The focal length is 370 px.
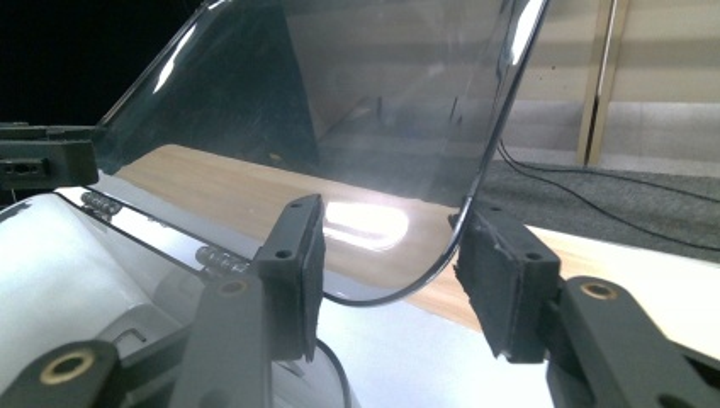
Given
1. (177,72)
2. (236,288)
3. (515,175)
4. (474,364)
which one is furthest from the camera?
(515,175)

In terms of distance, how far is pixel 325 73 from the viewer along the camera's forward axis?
8.24 inches

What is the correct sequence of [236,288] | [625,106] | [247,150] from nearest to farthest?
[236,288] < [247,150] < [625,106]

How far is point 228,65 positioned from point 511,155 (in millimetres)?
1354

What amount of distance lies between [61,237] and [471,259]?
0.769 ft

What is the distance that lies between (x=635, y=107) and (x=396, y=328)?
4.238 feet

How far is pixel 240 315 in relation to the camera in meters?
0.061

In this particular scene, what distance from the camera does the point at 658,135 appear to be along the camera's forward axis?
123.2cm

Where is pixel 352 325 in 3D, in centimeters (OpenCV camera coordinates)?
(-0.4, 6.8, 20.5)

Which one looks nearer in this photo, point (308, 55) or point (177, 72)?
point (308, 55)

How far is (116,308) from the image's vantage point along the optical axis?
0.822ft

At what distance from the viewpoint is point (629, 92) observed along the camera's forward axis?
41.62 inches

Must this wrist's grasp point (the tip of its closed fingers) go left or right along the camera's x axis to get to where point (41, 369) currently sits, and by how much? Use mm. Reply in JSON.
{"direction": "left", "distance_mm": 55}

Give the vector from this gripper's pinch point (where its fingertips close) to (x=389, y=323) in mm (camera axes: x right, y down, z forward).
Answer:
(8, 59, 88)

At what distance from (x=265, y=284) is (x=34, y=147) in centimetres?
17.7

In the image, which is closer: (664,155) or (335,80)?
(335,80)

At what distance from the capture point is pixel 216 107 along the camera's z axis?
224mm

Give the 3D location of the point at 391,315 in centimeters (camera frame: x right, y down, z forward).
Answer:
(1.8, 6.2, 20.4)

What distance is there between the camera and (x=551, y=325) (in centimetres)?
7.1

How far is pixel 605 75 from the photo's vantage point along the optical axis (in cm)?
105.2

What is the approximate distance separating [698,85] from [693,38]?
131 millimetres

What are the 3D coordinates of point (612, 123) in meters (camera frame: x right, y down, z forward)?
(0.810, -0.256, 1.174)

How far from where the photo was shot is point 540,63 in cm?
111.2

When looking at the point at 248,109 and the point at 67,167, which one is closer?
the point at 67,167

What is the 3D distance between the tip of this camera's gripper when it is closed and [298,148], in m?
0.097

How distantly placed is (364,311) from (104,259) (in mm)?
165

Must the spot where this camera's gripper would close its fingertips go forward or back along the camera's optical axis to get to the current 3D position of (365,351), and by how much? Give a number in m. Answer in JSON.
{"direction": "forward", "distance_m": 0.079}
